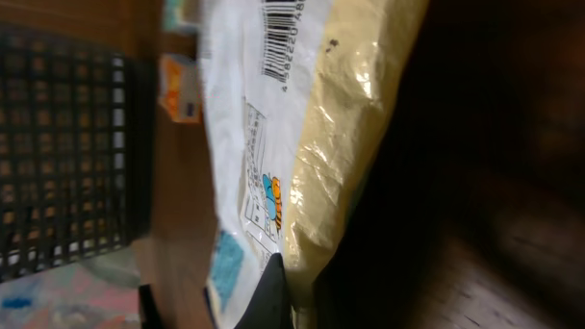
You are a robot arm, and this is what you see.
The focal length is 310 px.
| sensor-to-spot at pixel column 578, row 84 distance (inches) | 2.8 |
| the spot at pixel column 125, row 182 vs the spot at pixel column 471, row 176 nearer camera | spot at pixel column 471, row 176 |
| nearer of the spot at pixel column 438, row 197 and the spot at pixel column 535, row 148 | spot at pixel column 535, row 148 |
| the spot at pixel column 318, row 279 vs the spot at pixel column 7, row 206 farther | spot at pixel column 7, row 206 |
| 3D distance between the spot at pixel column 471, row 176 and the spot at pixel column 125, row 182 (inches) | 21.1 |
